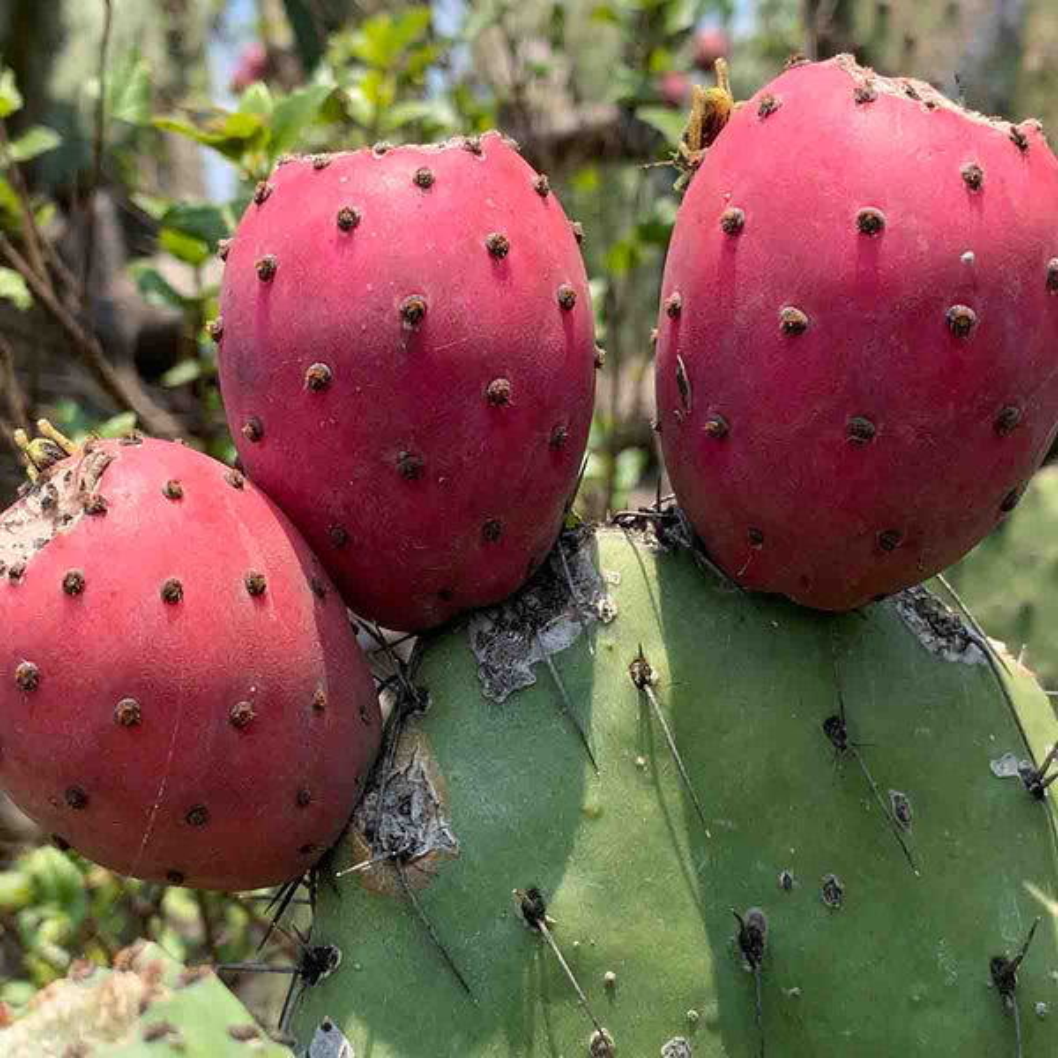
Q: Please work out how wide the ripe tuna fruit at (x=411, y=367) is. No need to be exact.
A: The ripe tuna fruit at (x=411, y=367): about 6 cm.
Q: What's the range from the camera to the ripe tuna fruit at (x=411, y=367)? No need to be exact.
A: I'd say 39 cm.
